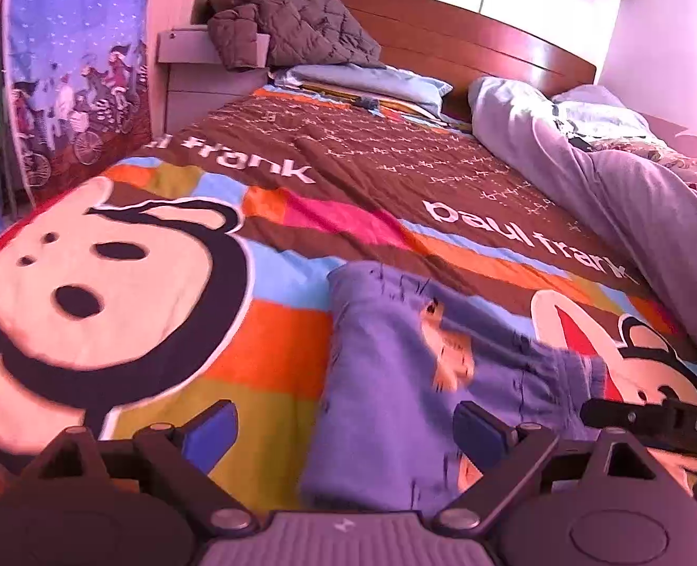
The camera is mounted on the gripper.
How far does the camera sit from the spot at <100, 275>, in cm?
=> 26 cm
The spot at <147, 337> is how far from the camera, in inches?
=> 9 in
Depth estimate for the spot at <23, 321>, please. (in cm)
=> 20 cm
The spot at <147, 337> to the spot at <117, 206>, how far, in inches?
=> 8 in
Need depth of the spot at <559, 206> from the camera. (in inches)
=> 31 in
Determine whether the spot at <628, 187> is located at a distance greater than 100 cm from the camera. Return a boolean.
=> false
